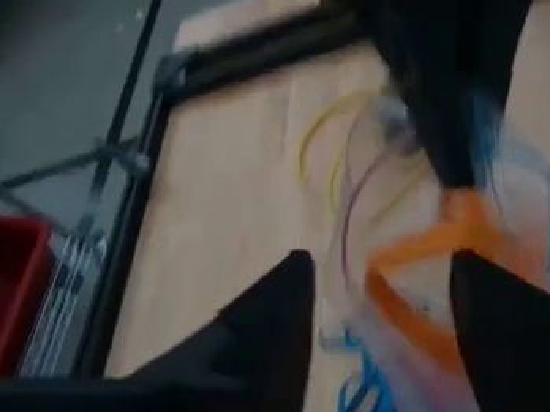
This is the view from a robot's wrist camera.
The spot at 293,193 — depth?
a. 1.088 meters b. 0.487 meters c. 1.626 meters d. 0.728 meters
b. 0.487 meters
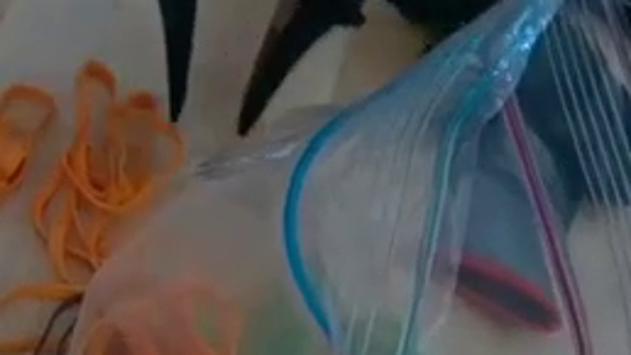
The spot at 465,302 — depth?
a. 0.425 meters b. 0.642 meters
a. 0.425 meters
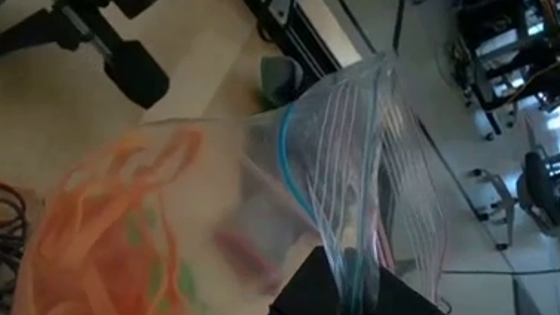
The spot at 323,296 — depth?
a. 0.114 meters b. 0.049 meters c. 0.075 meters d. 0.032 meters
c. 0.075 meters
